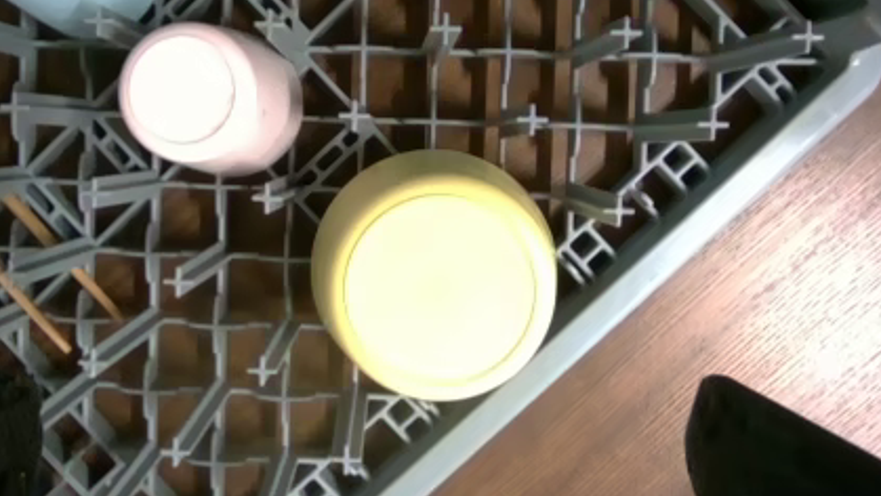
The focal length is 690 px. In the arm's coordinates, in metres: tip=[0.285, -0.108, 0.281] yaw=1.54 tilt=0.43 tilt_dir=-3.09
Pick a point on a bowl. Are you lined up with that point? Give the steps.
Bowl: at (434, 272)
Spot straight below the gripper: (379, 238)
Gap right in the picture ≈ 0.023 m
Gap up in the picture ≈ -0.015 m
Picture right, in the arm's axes = (cos(yaw), sin(yaw)) = (cos(1.54), sin(1.54)) = (0.031, 1.000)
Picture up, in the arm's axes = (-sin(yaw), cos(yaw)) = (-1.000, 0.031)
Move = gap right × picture right + gap up × picture up = 0.023 × (0.031, 1.000) + (-0.015) × (-1.000, 0.031) = (0.016, 0.023) m
Target = tip + move = (0.285, -0.108) + (0.016, 0.023) = (0.301, -0.085) m
Length of the move = √(0.016² + 0.023²) = 0.028 m
Lined up (within 0.02 m)? 0.028 ≥ 0.02, so no
